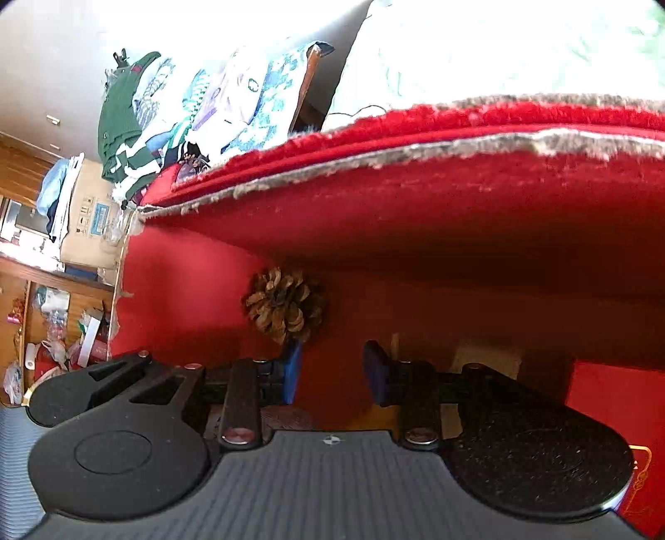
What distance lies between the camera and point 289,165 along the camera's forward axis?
7.4cm

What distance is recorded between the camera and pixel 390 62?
250 millimetres

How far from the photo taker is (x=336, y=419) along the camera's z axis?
18.6cm

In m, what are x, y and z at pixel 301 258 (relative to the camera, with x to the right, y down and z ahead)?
(-0.020, -0.007, 0.195)

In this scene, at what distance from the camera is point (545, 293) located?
0.426ft

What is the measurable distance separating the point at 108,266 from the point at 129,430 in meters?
1.15

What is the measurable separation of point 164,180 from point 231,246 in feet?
1.23

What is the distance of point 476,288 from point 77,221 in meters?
1.15

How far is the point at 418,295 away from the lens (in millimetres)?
178

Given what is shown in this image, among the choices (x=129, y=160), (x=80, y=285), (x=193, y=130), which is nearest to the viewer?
(x=193, y=130)

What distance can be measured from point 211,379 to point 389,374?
0.173ft

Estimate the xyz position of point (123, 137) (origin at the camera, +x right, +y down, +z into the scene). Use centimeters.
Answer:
(-36.4, -22.8, 40.9)

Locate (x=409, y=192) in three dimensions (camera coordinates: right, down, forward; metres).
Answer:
(0.017, -0.017, 0.068)

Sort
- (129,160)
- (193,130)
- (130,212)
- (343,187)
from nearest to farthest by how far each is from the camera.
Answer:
(343,187)
(193,130)
(129,160)
(130,212)

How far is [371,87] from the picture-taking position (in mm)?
257

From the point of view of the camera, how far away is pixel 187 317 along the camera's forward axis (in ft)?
0.61

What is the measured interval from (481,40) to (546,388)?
0.27 metres

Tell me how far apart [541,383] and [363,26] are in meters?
0.41

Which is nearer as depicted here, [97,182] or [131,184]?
[131,184]

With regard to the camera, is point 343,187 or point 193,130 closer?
point 343,187

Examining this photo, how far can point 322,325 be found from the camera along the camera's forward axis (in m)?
0.21

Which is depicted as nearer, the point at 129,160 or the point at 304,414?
the point at 304,414

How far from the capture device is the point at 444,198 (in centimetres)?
6.6
